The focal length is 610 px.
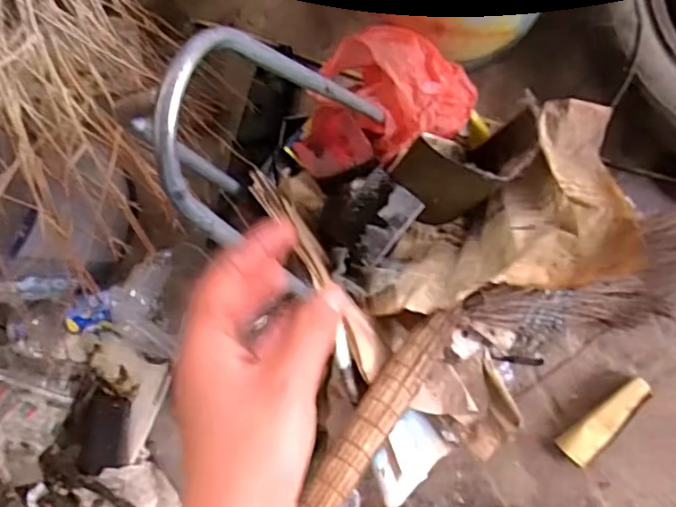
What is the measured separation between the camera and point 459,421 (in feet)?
2.399

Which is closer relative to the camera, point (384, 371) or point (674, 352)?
point (384, 371)

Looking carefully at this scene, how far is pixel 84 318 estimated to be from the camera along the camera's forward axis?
2.886 feet

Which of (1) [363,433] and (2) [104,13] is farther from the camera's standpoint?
(2) [104,13]

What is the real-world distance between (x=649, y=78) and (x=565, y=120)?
11.1 centimetres

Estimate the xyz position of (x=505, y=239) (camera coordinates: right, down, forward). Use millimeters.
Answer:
(184, -15, 669)

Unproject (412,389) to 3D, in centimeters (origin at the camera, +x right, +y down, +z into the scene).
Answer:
(7.8, 14.3, 64.2)

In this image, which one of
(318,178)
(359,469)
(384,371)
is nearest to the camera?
(359,469)

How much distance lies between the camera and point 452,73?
26.91 inches

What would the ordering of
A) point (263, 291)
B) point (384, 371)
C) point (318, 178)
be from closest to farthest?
1. point (263, 291)
2. point (384, 371)
3. point (318, 178)

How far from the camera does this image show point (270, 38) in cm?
89.0

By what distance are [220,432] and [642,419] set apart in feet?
2.423

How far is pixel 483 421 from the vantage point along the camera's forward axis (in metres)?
0.737

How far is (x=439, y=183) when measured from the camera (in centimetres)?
66.7

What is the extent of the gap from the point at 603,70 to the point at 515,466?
532mm

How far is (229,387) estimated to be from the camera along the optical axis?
24.6 cm

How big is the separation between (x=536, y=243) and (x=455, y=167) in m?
0.114

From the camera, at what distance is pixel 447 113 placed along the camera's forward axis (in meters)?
0.683

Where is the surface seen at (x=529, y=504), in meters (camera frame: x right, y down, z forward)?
(0.258, 0.338, 0.823)

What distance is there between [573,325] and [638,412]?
0.457 ft

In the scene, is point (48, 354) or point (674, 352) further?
point (48, 354)

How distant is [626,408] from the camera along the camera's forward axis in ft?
2.592

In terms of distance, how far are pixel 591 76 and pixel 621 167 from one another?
0.416 ft
